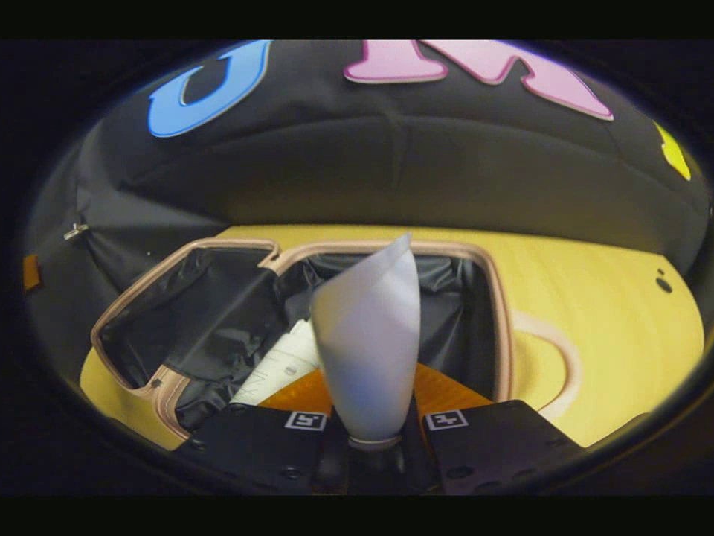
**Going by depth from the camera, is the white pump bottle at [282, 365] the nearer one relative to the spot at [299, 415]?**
No

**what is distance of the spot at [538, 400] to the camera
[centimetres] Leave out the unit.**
12.8

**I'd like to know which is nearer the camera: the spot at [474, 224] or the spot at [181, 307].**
spot at [181, 307]

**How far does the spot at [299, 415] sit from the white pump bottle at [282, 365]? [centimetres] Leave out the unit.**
11.5

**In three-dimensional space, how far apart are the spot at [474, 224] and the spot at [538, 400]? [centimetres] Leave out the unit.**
30.9

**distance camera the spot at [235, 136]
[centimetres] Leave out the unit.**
28.6

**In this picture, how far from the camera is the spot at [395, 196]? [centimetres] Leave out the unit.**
34.1

